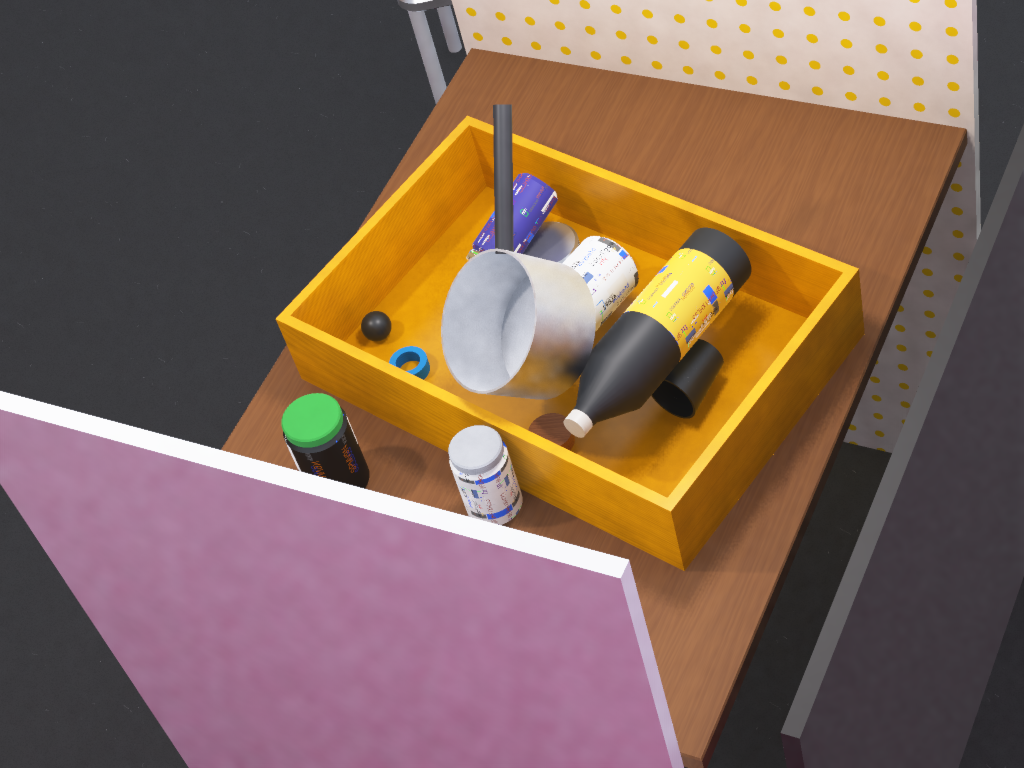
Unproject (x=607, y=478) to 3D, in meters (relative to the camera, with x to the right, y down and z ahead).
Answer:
(0.107, 0.106, 2.240)

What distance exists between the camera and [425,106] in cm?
403.1

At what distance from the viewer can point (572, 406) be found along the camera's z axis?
246.6 centimetres

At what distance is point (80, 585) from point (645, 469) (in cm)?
67.5

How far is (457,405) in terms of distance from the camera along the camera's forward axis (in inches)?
92.47

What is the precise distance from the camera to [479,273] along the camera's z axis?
7.805 ft

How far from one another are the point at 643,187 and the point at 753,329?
22.7 centimetres

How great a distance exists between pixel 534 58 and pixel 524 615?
4.019 ft

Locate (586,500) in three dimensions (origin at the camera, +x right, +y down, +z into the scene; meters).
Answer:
(0.086, 0.135, 2.312)

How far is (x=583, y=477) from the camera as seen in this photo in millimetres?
2271

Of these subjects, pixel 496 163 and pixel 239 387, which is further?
pixel 239 387

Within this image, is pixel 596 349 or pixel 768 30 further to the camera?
pixel 768 30

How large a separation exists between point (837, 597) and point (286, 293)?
191.6 cm

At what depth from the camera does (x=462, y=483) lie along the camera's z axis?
2316 millimetres

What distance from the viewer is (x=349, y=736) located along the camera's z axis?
2315mm

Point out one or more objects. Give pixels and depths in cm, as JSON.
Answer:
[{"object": "jar", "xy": [324, 440], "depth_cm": 234.7}, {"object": "ball", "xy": [376, 326], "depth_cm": 256.7}]

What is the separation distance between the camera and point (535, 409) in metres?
2.47
